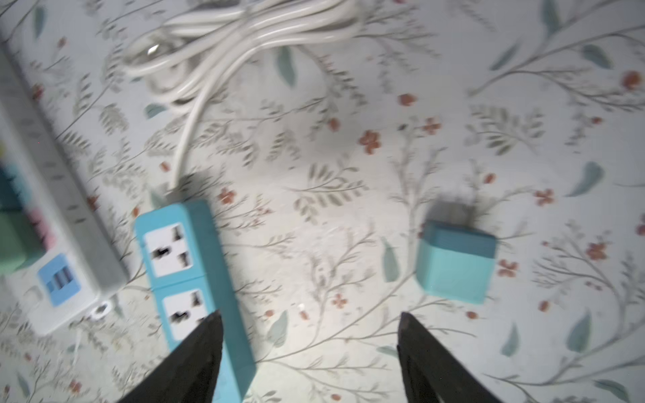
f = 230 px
> Between the blue socket block near (x=178, y=239) and the image centre, which has the larger pixel x-coordinate, the centre or the object?
the centre
> Consider two statements: the blue socket block near (x=178, y=239) is to the right of the white power strip, and the blue socket block near (x=178, y=239) is to the left of the white power strip. Which statement holds, the second claim or the first claim?
the first claim
> Is the white power strip less or more of a hazard to an arm working on the right side of the view than to one on the left?
less
